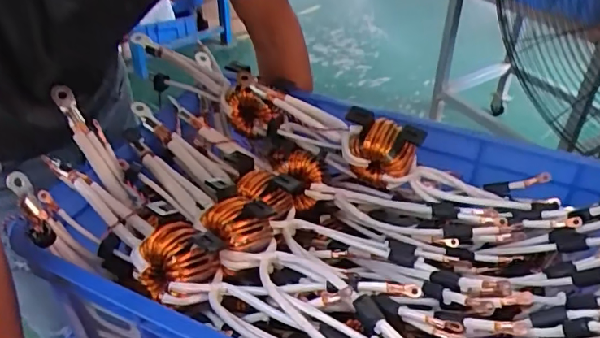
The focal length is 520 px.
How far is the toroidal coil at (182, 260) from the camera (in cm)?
53.8
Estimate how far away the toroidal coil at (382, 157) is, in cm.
68.2
